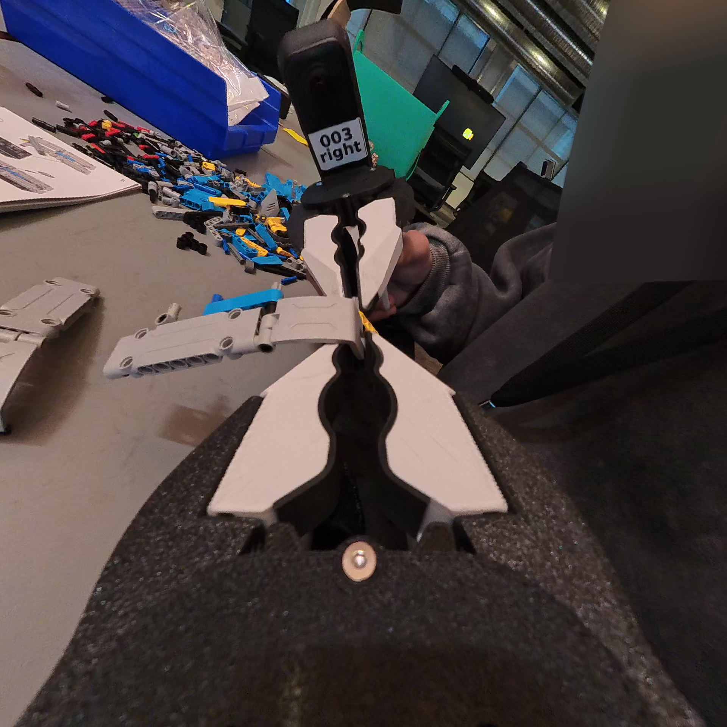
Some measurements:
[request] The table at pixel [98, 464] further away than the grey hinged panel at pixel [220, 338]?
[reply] Yes.
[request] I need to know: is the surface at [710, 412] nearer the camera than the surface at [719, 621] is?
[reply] No.
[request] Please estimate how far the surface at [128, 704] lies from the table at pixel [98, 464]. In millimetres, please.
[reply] 149
